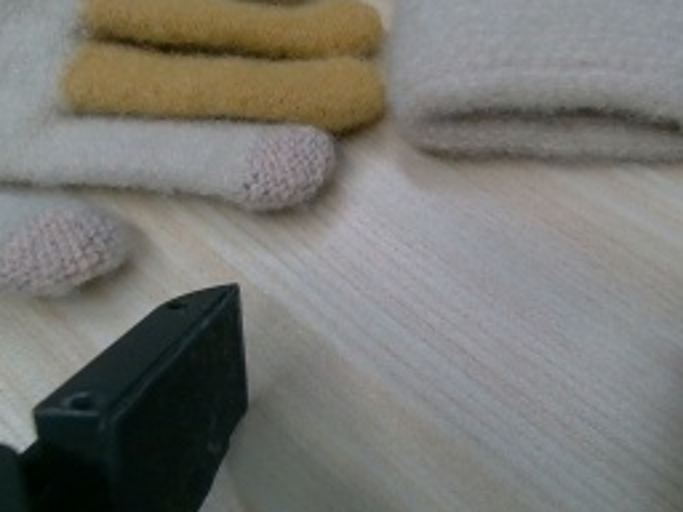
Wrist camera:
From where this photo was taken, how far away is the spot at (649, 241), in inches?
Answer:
4 in
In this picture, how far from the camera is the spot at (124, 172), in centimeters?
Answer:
13 cm
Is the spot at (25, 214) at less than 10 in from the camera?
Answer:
Yes
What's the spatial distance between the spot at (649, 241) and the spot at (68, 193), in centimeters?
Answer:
12 cm
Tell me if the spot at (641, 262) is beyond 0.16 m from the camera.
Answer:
No
